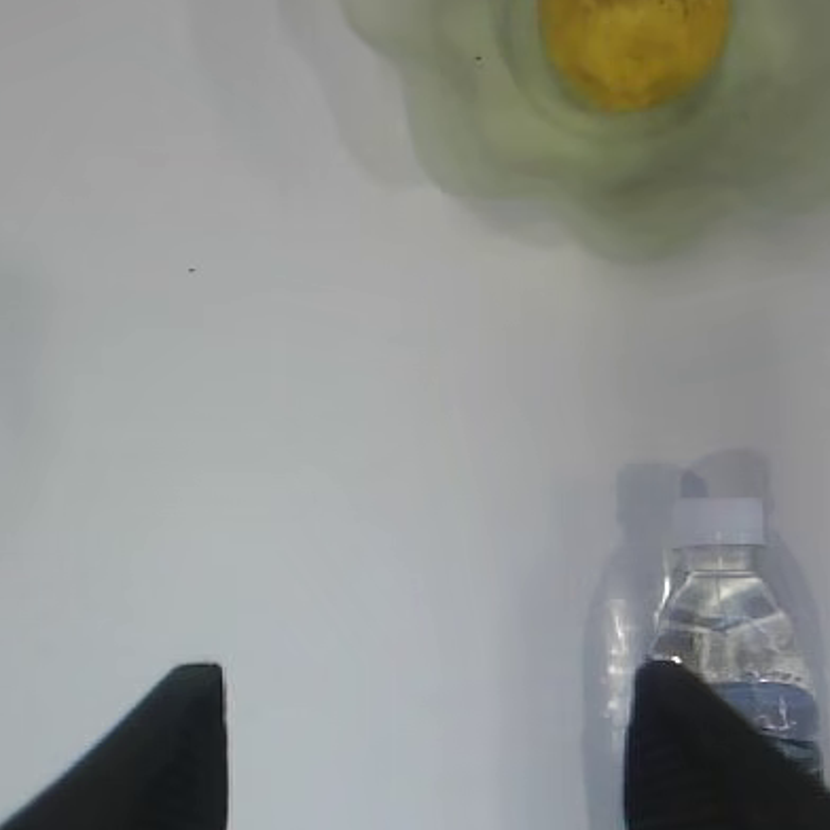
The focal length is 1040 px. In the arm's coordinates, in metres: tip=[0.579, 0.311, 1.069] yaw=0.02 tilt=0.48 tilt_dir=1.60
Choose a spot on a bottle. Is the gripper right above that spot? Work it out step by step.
Bottle: at (725, 604)
Spot straight below the gripper: (418, 637)
Error right in the image ≈ 0.108 m
Error up in the image ≈ 0.016 m
Image right, in the arm's axes = (cos(yaw), sin(yaw)) = (cos(0.02), sin(0.02)) = (1.000, 0.020)
Image up, in the arm's axes = (-sin(yaw), cos(yaw)) = (-0.020, 1.000)
Move = error right × image right + error up × image up = 0.108 × (1.000, 0.020) + 0.016 × (-0.020, 1.000) = (0.108, 0.018) m
Goal = tip + move = (0.579, 0.311) + (0.108, 0.018) = (0.687, 0.329) m
Length of the move = √(0.108² + 0.018²) = 0.109 m
Lined up (within 0.02 m)? 0.109 ≥ 0.02, so no
